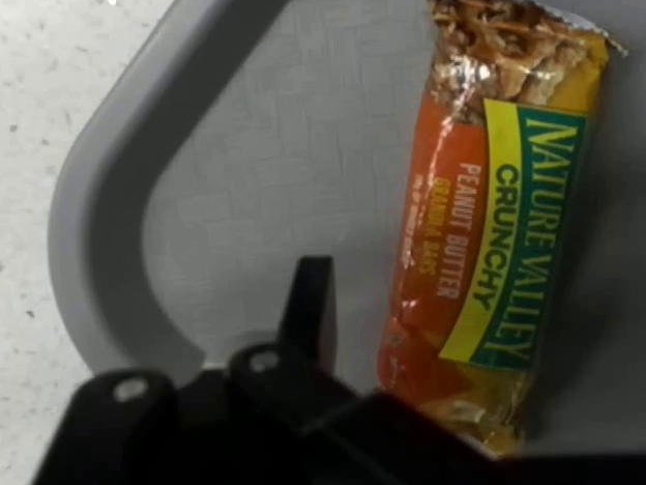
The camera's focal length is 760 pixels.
How far is the point at x=46, y=63 from where the picture was taken? Reply in plain English.
The z-distance from the camera to the point at x=46, y=63 is 8.6 inches.
Depth check: is the point at x=456, y=86 in front of the point at x=626, y=307 from the camera's point of view? Return a boolean.
true
From the camera, how far is the point at x=241, y=112? Reply in plain English.
In camera coordinates, the point at x=241, y=112 has a depth of 8.4 inches.
The point at x=265, y=378 or the point at x=346, y=159: which one is nearer the camera? Reply in plain English.
Between the point at x=346, y=159 and the point at x=265, y=378, the nearer to the camera turns out to be the point at x=265, y=378.
does the point at x=466, y=315 sit further than 3.5 inches away from the lens
Return a boolean.
true
Estimate the true distance between the point at x=46, y=63 and the point at x=346, y=159. Reply in plain English.
The distance separating the point at x=46, y=63 and the point at x=346, y=159 is roughly 3.5 inches.
How much is the distance from the point at x=456, y=86 to the point at x=241, y=112? Reply in plain English.
A straight line from the point at x=456, y=86 to the point at x=241, y=112 would be 2.5 inches long.
